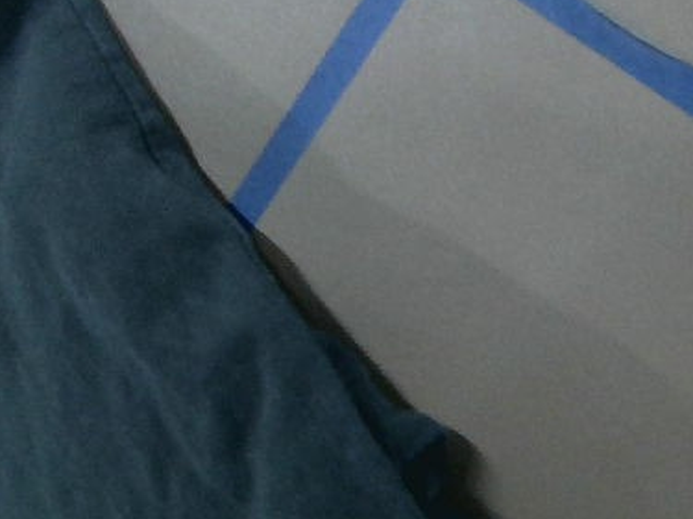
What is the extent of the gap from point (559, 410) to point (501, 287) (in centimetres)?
3.1

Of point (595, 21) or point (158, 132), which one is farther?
point (158, 132)

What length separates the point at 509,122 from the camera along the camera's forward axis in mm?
197

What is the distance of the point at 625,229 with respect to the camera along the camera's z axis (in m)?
0.187

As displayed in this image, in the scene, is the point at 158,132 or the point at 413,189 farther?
the point at 158,132

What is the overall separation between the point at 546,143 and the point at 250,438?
9.5cm

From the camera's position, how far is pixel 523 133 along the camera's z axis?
0.196m

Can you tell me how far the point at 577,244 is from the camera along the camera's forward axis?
191mm

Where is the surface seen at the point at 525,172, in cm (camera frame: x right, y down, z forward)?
(4.2, -2.0, 19.6)

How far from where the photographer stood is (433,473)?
19.5cm

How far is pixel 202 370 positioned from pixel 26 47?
0.109 meters

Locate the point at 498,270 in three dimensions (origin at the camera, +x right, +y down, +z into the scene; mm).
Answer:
(36, 3, 199)

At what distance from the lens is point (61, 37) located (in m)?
0.236

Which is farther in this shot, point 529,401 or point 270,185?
point 270,185

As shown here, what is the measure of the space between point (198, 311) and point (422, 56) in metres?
0.081

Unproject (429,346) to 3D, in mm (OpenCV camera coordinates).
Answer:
(20, 21, 207)

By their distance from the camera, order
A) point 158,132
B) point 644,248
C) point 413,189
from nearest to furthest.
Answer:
point 644,248, point 413,189, point 158,132

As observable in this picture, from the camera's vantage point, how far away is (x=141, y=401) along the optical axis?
8.38 inches

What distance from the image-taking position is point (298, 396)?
18.9 centimetres

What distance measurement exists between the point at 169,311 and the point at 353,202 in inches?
2.04

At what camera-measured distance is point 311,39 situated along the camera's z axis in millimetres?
218

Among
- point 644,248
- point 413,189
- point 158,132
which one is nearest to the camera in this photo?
point 644,248

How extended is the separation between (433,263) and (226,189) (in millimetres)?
61
